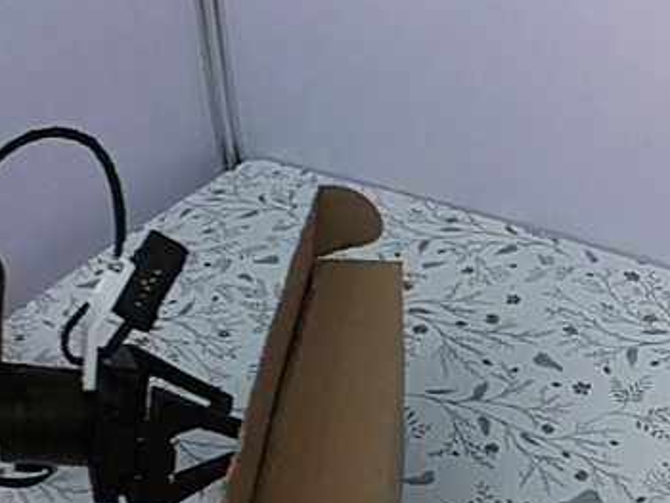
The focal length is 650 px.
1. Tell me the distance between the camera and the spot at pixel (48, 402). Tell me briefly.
I'd say 32.5 cm.
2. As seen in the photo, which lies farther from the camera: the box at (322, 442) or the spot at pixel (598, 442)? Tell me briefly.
The more distant is the spot at pixel (598, 442).
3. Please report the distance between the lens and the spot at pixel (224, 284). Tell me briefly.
Roughly 74.7 cm from the viewpoint.
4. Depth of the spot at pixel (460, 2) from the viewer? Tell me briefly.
It's 69.5 cm away.
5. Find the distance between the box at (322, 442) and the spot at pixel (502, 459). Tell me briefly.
About 25.6 cm, straight-line.
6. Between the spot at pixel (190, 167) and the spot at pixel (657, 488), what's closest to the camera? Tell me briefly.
The spot at pixel (657, 488) is closer.
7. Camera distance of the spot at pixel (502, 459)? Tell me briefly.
Estimated at 49.7 cm.
